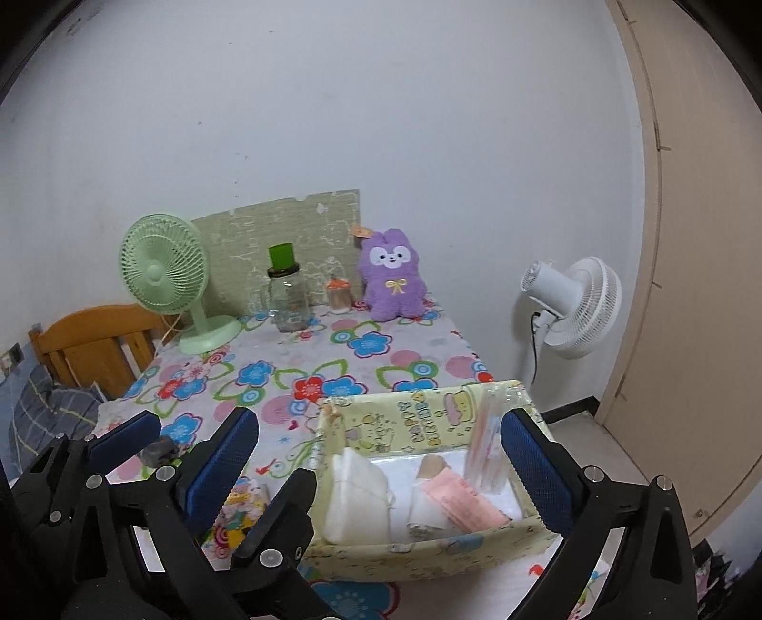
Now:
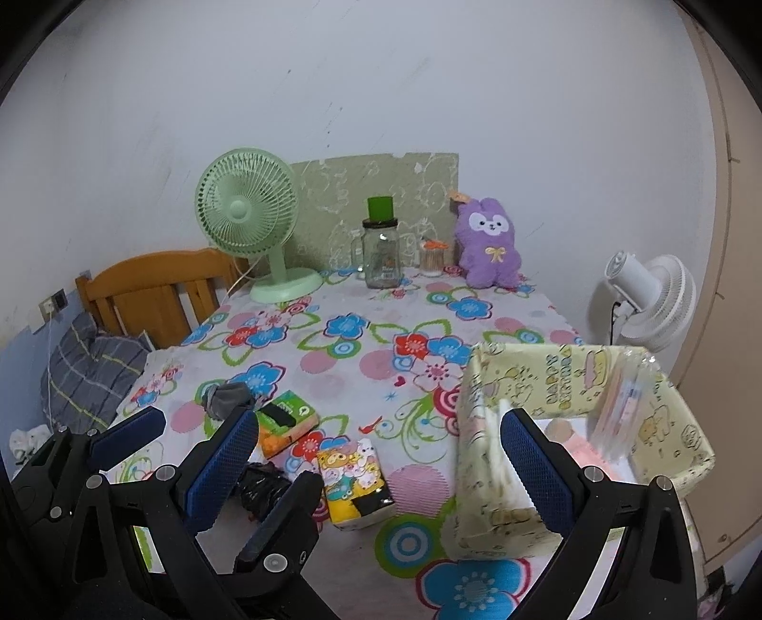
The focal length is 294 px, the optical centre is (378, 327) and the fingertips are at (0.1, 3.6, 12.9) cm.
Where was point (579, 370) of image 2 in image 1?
[440, 411]
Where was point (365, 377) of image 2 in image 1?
[265, 422]
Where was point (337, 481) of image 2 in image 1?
[232, 515]
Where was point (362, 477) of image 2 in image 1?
[251, 511]
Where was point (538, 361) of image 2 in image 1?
[390, 408]
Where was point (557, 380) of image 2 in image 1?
[418, 422]
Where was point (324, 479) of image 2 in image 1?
[224, 512]
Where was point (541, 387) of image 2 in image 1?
[402, 429]
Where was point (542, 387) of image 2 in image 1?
[403, 429]
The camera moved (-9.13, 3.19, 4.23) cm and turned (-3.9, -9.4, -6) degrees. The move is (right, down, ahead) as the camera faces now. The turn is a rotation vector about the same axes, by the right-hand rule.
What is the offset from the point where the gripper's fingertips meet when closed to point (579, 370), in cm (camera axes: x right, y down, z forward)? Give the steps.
Match in image 1: (440, 411)
Lens distortion: too large to triangulate
Estimated depth ≈ 22.5 cm
Right of the camera ≈ 18.7 cm
Down from the camera ≈ 4.0 cm
Offset = (right, down, depth) - fingertips = (18.7, 4.0, 22.5) - (0.1, 3.6, 12.9) = (18.6, 0.4, 9.6) cm
Would closing now pinch that exact spot? no
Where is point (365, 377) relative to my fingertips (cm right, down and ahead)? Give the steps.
Match in image 1: (265, 422)
Lens distortion: too large to triangulate
Estimated depth ≈ 36.7 cm
Right of the camera = (x - centre x) · depth / focal length = (365 - 378) · 36.7 / 294 = -1.6 cm
Down from the camera = (y - centre y) · depth / focal length = (377 - 327) · 36.7 / 294 = 6.2 cm
Offset = (right, down, depth) - fingertips = (-1.6, 6.2, 36.7) - (0.1, 3.6, 12.9) = (-1.7, 2.6, 23.8) cm
Would closing now pinch that exact spot? no
